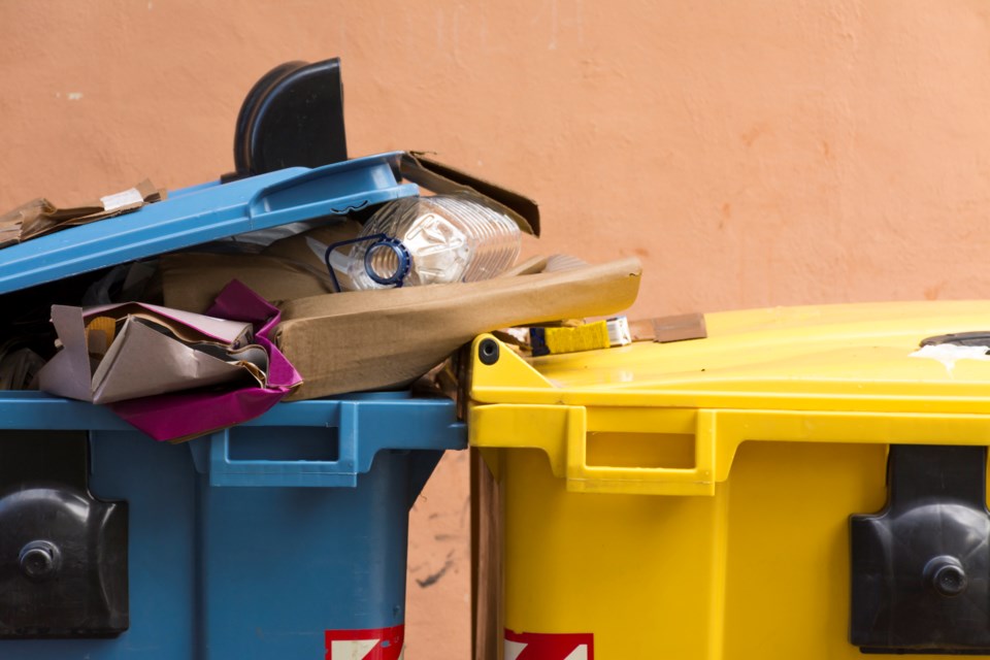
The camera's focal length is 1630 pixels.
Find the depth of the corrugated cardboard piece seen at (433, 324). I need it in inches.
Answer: 86.2 in or so.
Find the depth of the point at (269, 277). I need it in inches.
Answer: 92.9 in or so.
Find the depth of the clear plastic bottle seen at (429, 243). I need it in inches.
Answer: 93.0 in or so.
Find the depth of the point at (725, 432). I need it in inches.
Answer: 83.3 in or so.
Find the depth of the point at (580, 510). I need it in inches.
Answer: 85.8 in or so.
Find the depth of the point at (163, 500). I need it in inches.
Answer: 88.0 in or so.
